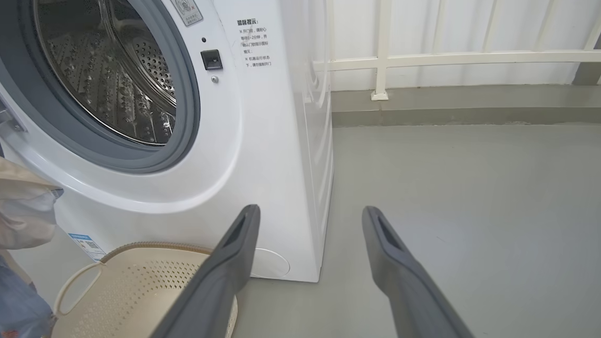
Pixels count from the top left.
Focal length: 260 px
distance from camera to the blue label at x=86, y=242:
57.6 cm
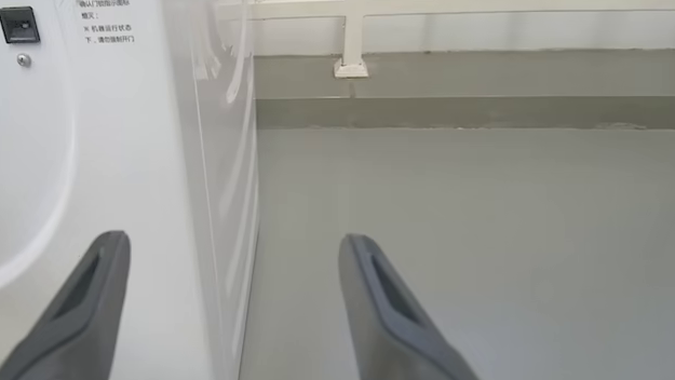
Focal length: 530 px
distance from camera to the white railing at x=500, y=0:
105.8 cm
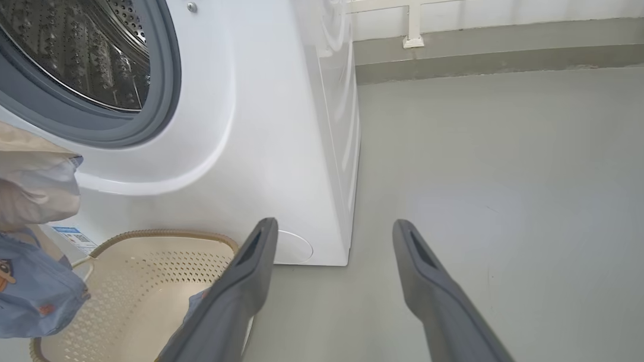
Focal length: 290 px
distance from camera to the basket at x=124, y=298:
52.1 cm
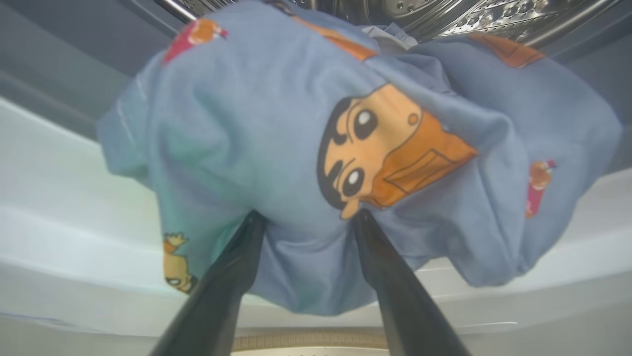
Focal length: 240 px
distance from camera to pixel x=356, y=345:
20.4 cm
